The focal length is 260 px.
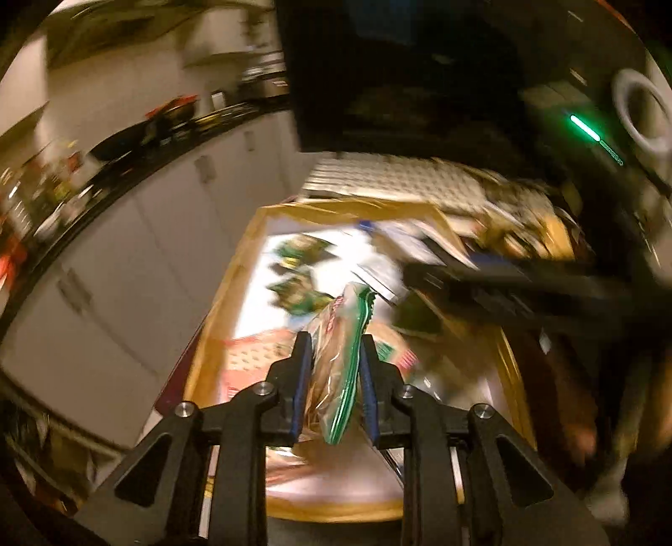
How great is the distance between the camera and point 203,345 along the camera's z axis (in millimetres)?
173

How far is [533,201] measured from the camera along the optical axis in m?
0.323

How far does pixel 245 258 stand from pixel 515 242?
325 mm

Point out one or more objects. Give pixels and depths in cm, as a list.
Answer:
- orange wafer pack [252,357]: 18.8 cm
- round cookie pack [338,357]: 10.9 cm
- box [235,294]: 23.8 cm
- dark monitor [420,72]: 29.0 cm

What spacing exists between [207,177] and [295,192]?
844 mm

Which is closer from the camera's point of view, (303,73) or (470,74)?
(470,74)

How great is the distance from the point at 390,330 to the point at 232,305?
143 mm

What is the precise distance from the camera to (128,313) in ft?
2.299

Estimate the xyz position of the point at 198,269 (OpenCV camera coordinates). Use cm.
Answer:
(-60.8, -3.6, 105.4)

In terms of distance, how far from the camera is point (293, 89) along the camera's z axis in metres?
0.358

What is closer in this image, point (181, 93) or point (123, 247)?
point (123, 247)

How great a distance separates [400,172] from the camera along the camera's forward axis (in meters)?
0.381

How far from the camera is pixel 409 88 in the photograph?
31.7cm

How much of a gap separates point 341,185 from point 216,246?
3.202 ft

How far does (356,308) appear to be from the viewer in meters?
0.124

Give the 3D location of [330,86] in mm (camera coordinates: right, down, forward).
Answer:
(-5, -316, 344)

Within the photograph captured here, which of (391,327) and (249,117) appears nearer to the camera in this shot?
(391,327)

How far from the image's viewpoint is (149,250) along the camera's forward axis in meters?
0.775
